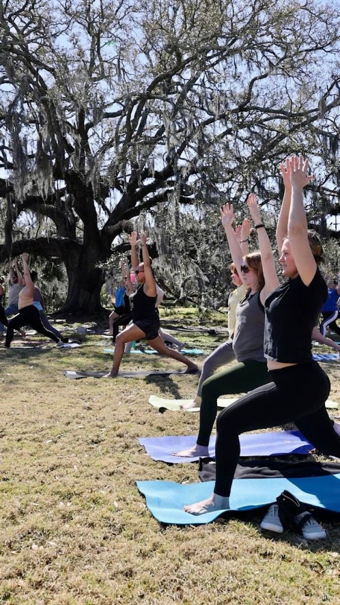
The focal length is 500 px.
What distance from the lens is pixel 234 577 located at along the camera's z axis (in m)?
2.32

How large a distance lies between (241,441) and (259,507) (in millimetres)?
1488

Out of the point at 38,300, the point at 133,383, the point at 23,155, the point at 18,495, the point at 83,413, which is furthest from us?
the point at 23,155

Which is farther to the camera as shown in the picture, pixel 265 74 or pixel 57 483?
pixel 265 74

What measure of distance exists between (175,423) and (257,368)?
157 cm

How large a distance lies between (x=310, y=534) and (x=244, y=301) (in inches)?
73.3

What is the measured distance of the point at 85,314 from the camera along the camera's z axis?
691 inches

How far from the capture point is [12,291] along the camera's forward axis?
39.1ft

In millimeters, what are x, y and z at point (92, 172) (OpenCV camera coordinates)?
(-2282, -3839, 14750)

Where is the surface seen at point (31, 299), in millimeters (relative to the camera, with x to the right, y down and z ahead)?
(-2634, -63, 9461)

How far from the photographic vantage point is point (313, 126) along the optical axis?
15.3 meters

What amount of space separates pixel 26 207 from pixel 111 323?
7579 millimetres

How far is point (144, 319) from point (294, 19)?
14156 millimetres

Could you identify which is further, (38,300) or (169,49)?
(169,49)

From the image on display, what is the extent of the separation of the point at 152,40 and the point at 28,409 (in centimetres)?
1462

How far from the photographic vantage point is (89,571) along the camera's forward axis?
2.39 metres

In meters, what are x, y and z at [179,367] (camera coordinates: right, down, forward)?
(0.16, 1.09, 8.38)

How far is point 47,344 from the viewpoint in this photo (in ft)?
36.3

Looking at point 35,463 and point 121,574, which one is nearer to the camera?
point 121,574

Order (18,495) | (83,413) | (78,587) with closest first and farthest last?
(78,587) < (18,495) < (83,413)

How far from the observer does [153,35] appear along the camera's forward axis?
1614 cm

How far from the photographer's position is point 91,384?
6773 mm

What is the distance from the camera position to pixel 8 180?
1599cm
